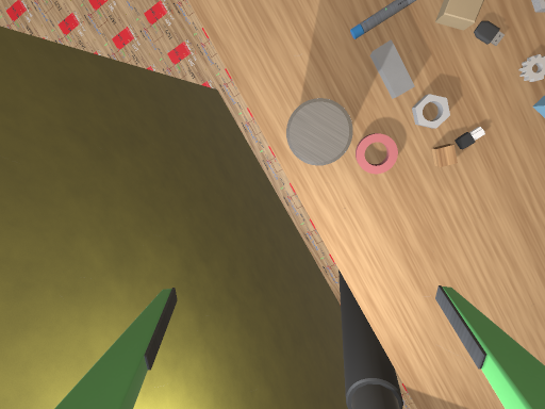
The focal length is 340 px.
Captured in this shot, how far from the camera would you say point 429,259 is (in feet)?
1.63

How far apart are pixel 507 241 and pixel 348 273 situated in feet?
0.73

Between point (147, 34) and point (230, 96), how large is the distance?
399mm

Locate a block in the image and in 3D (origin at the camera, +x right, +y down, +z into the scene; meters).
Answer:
(392,69), at (0.149, -0.167, 0.420)

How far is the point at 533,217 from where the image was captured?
0.46 meters

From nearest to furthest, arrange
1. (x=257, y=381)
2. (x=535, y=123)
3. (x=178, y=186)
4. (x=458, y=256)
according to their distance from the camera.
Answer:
1. (x=535, y=123)
2. (x=458, y=256)
3. (x=257, y=381)
4. (x=178, y=186)

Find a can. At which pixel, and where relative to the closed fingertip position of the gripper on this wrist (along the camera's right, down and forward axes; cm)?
(319,131), offset (4.0, -11.4, 24.6)

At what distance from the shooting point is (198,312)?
1.755 ft

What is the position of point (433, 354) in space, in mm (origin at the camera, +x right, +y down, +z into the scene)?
(253, 235, 530)

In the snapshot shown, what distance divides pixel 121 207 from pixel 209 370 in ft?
0.88

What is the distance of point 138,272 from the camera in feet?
1.51

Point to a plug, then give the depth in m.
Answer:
(469, 137), 0.440 m

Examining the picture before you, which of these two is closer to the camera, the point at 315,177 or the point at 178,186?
the point at 315,177

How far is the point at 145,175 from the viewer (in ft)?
1.92

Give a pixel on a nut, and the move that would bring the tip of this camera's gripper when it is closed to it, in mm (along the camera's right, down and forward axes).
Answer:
(441, 114), offset (205, -149, 307)

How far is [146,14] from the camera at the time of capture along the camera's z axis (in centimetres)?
128.8

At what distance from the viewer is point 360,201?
494 millimetres

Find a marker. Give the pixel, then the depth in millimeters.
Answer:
(379, 17), 423 millimeters

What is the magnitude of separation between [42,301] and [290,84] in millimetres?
388

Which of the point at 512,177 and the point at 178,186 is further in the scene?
the point at 178,186

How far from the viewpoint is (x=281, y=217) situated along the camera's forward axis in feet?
4.11

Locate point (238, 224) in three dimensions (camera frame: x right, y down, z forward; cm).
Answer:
(-8.5, 5.0, 85.7)
